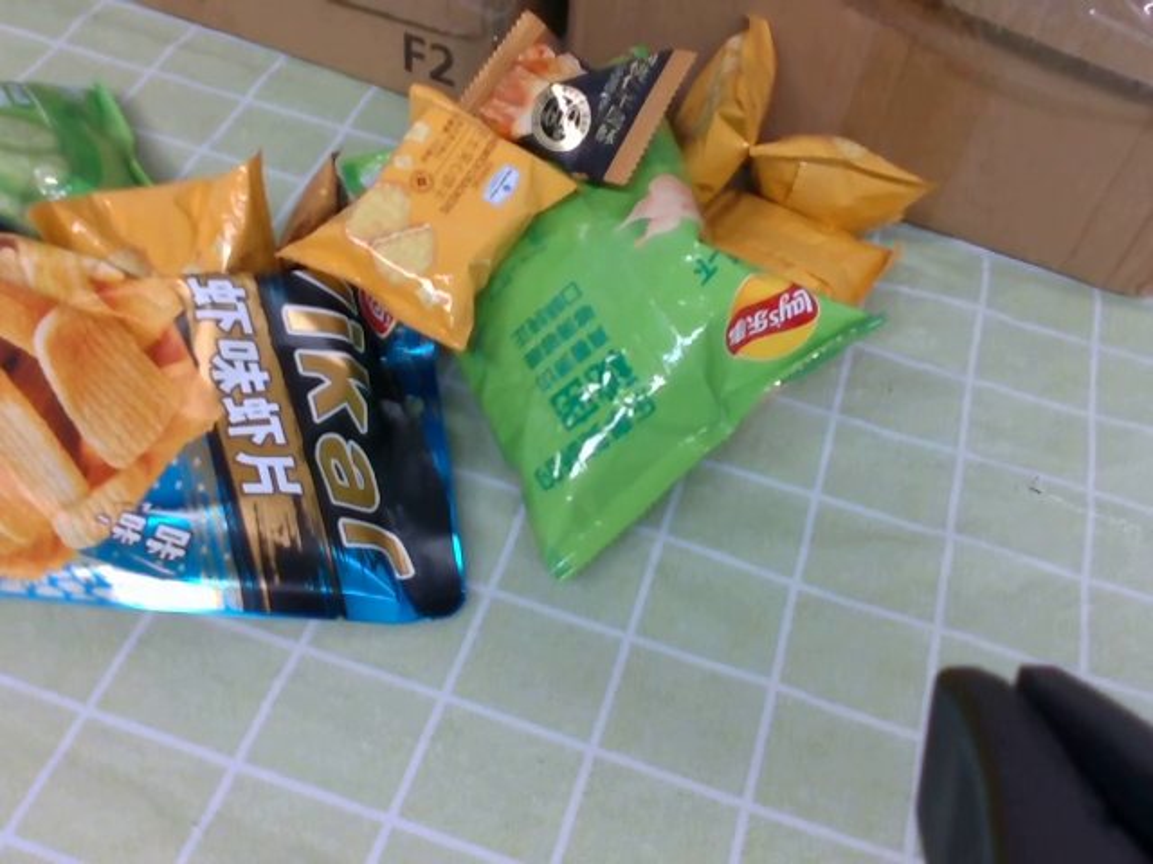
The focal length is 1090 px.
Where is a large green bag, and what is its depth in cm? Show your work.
Position in the image: (633, 342)
Opposite edges: (533, 223), (717, 446)
Apparent size = sqrt((717 - 533)^2 + (446 - 223)^2) = 289 px
Physical size ≈ 9.9 cm
Distance = focal length * physical size / apparent size = 1090 * 9.9 / 289 = 37.3 cm
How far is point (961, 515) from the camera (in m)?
0.40
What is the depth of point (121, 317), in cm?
34.6
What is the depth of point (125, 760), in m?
0.32
